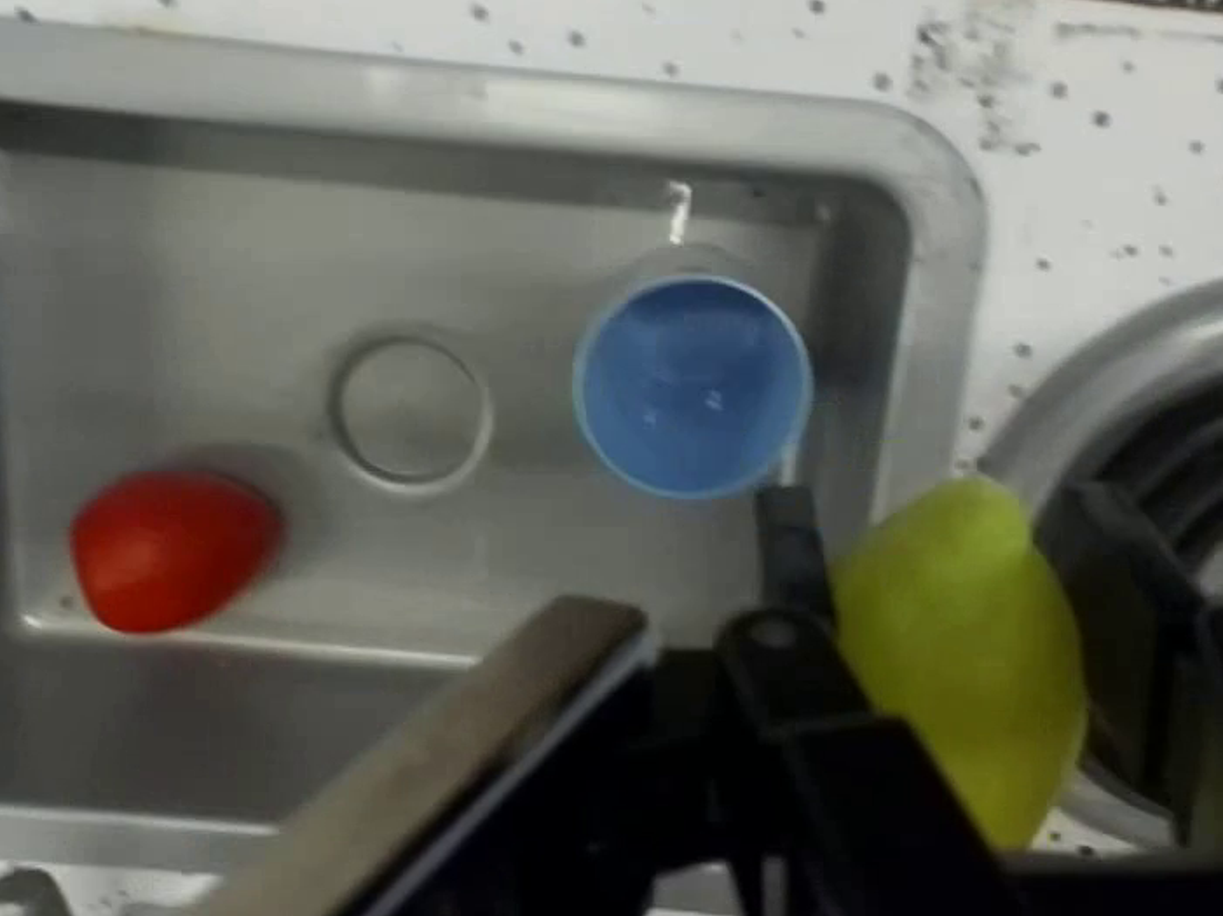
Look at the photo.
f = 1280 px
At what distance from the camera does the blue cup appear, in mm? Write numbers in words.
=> Two hundred sixty-seven millimetres.
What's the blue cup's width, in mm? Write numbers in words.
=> Fifty millimetres.
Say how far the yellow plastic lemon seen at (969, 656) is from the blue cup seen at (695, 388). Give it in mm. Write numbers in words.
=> One hundred thirty-two millimetres.
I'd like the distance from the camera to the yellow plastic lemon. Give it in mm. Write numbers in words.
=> One hundred forty-four millimetres.
